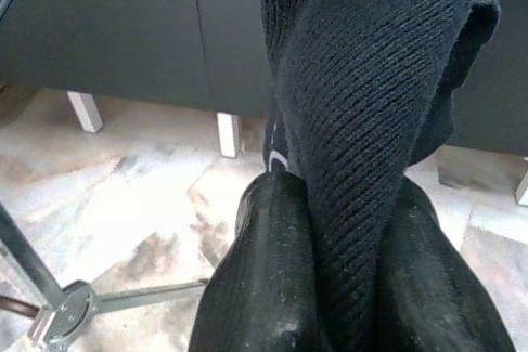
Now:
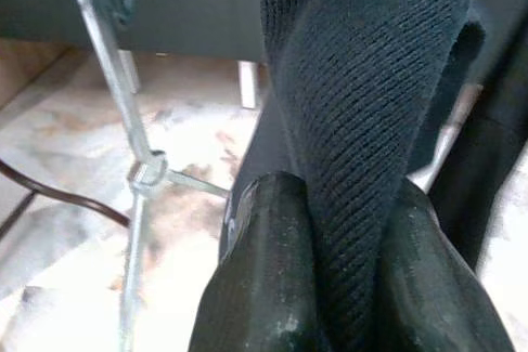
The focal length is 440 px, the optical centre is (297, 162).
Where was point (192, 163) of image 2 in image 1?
[155, 231]
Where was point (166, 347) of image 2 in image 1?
out of view
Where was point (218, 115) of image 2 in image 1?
[192, 165]
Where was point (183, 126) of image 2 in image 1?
[149, 178]
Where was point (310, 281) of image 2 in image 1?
on the gripper
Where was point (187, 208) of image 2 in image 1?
hidden
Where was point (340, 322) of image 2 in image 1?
on the gripper
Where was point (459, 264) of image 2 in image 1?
on the gripper
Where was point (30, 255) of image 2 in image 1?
out of view
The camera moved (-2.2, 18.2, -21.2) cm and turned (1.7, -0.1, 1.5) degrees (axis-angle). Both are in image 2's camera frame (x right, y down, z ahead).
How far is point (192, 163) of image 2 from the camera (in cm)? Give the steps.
In image 1: (155, 231)
Lens distortion: small
Without the rotation = (155, 231) rotated by (-1.7, 0.1, -1.5) degrees = (157, 248)
Shift in y = 248 - 163 = 85 px
Pixels from centre = 248 - 162 = 86 px
Depth = (focal length * move down - pixels from centre * move ahead) / shift = (440 * 18.2 - 86 * (-21.2)) / 85 = (8008 - (-1823.2)) / 85 = 9831.2 / 85 = 115.7 cm
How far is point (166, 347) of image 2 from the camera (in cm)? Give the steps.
In image 1: out of view, so can't triangulate
Depth by eye: about 79.0 cm
